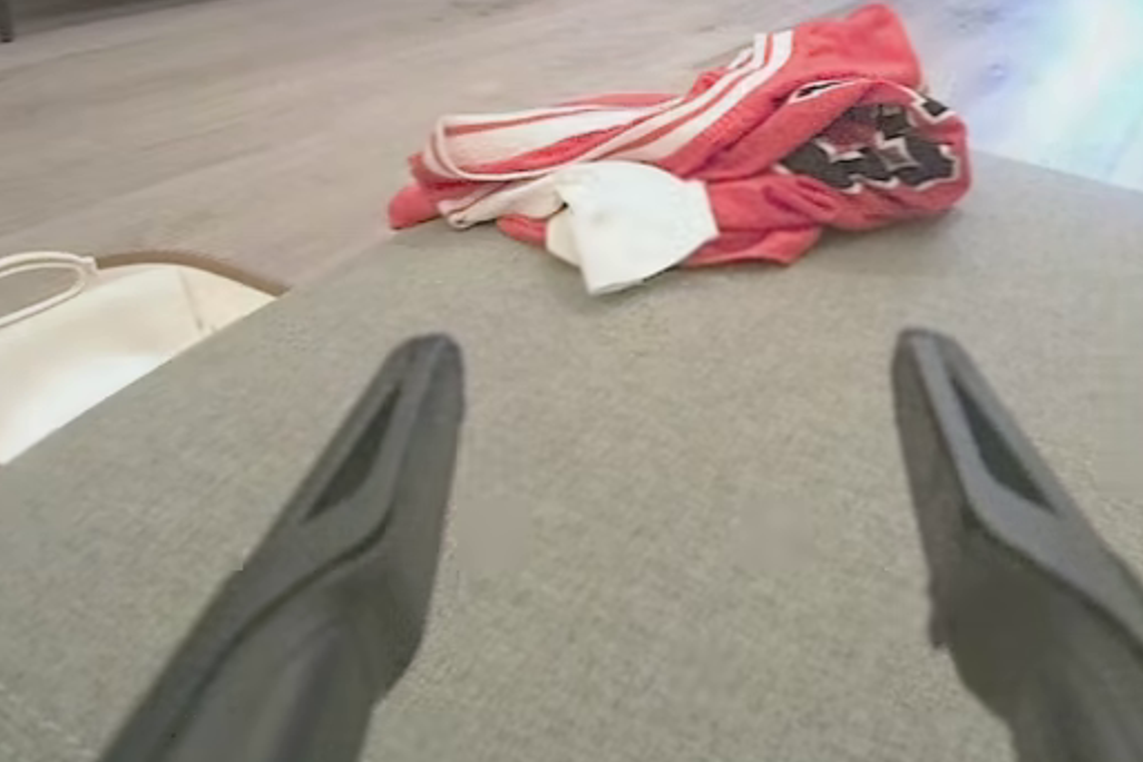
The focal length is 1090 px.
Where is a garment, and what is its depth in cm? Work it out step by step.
Pixel: (805, 139)
Edge pixels: (491, 222), (939, 103)
Apparent size = sqrt((939 - 491)**2 + (222 - 103)**2) = 464 px
Actual size ~ 17.4 cm
Distance from the camera = focal length * actual size / apparent size = 1090 * 17.4 / 464 = 40.9 cm
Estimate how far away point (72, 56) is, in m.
1.614
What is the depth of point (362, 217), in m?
1.260
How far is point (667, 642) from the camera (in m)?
0.244
